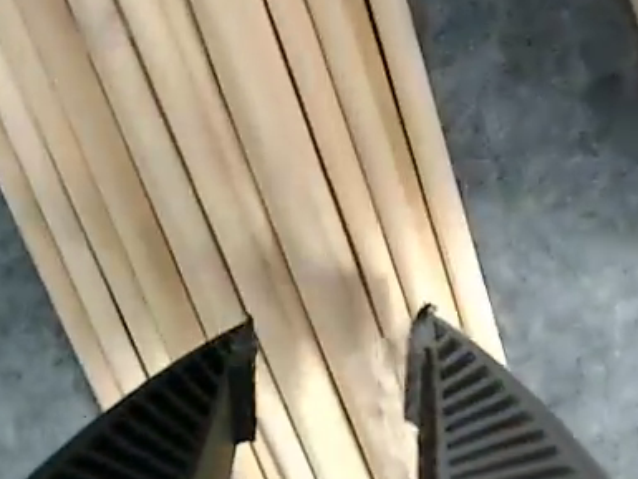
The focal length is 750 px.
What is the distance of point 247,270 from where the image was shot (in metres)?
0.139

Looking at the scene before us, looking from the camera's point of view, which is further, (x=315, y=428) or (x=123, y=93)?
(x=315, y=428)

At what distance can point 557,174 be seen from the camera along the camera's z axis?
131mm

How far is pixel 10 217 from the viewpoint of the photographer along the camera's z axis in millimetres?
137

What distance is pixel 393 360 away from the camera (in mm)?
145

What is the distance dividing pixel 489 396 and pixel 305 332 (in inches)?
1.83

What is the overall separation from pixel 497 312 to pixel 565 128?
3.6 cm

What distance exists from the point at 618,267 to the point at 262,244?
64 mm

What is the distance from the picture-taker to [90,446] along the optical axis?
9.7 cm

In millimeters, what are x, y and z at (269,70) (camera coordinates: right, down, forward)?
(-8, -28, 125)

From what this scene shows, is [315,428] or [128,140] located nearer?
[128,140]

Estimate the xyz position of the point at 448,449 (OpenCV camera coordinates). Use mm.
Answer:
(16, 27, 96)

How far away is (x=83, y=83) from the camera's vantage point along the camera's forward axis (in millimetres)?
127

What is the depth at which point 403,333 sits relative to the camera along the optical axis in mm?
143

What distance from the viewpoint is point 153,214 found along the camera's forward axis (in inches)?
5.35

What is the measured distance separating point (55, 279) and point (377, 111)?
68mm

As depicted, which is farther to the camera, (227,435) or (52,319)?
(52,319)

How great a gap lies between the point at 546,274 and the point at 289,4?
0.217 feet

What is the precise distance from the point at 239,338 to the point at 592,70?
2.87 inches

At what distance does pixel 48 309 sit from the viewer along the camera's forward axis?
144 mm

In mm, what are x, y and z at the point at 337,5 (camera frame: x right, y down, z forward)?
(3, -38, 121)
